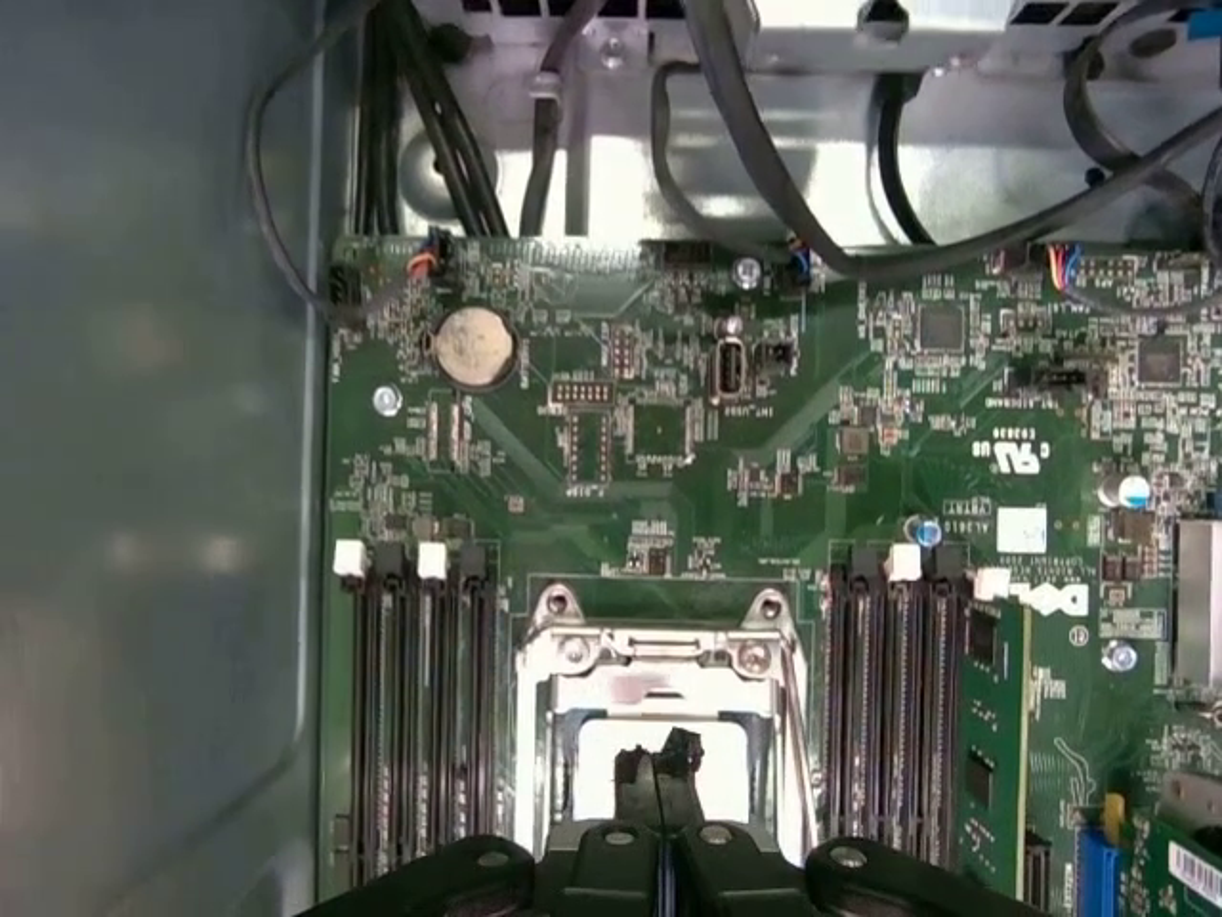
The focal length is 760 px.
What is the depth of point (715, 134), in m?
0.22
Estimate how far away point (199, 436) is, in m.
0.15
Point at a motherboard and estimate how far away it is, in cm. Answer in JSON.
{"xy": [884, 539], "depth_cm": 20.1}
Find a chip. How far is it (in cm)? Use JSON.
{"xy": [1159, 354], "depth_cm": 20.0}
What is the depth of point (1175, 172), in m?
0.20
